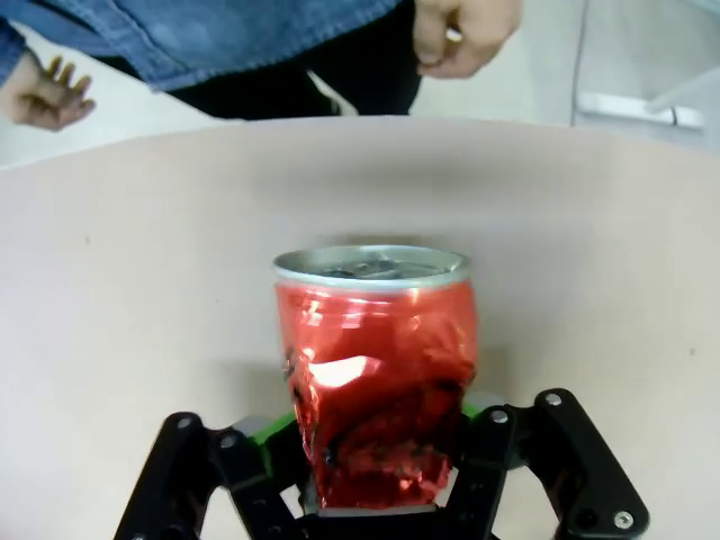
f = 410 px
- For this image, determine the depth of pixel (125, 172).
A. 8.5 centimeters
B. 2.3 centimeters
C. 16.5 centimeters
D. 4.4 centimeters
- C
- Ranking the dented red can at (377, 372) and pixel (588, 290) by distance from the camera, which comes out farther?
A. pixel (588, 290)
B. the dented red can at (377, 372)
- A
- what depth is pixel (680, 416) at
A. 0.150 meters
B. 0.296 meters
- A
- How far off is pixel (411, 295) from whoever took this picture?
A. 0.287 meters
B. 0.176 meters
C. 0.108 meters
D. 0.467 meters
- C
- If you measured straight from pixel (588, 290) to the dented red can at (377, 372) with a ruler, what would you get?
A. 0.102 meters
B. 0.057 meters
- A
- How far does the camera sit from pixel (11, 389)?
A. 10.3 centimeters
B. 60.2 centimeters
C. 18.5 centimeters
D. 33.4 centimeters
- C
